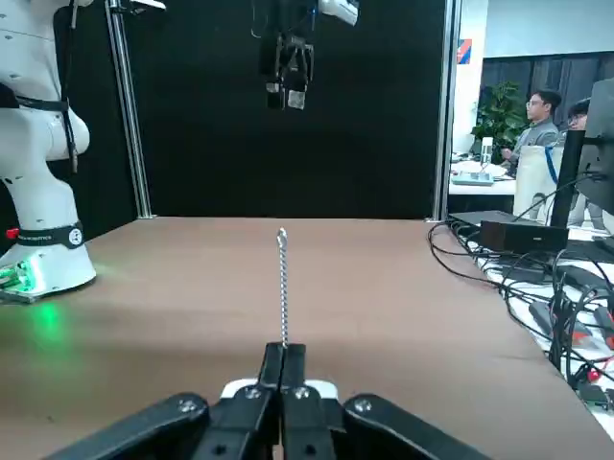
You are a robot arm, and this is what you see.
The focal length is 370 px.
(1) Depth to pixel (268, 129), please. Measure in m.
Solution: The depth is 1.319m.
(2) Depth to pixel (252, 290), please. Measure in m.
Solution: The depth is 0.811m.
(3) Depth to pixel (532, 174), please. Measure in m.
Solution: The depth is 1.319m.
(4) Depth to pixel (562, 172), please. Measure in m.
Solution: The depth is 1.023m.
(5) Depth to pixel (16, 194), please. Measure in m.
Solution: The depth is 0.744m.
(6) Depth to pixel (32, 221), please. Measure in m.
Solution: The depth is 0.765m.
